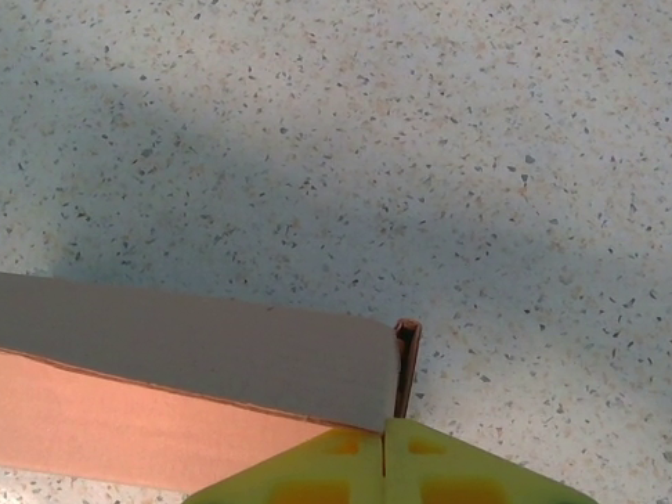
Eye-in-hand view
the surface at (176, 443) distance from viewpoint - 4.3 inches
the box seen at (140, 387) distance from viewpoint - 4.1 inches
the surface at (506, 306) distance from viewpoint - 8.5 inches
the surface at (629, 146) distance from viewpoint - 8.9 inches
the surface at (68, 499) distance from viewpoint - 8.5 inches
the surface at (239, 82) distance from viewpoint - 10.1 inches
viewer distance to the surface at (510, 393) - 8.2 inches
